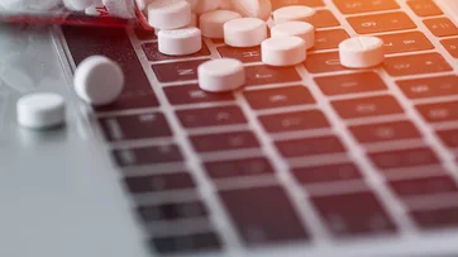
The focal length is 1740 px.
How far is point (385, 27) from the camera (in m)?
0.425
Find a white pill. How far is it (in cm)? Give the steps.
Pixel: (99, 80)
Endpoints: (75, 71), (122, 87)
Apparent span = √((122 − 75)² + (87 − 71)²) = 50 px
True span ≈ 1.1 cm
Distance from the camera = focal length × true span ÷ apparent span = 1740 × 1.1 ÷ 50 = 38.3 cm
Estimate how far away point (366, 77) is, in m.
0.393
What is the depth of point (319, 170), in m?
0.349
